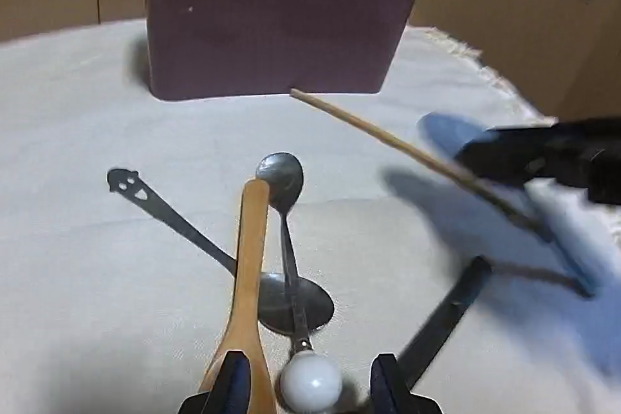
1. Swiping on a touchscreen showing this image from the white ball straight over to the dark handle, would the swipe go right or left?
right
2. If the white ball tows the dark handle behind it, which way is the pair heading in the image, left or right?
left
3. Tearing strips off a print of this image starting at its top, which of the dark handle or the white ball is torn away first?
the dark handle
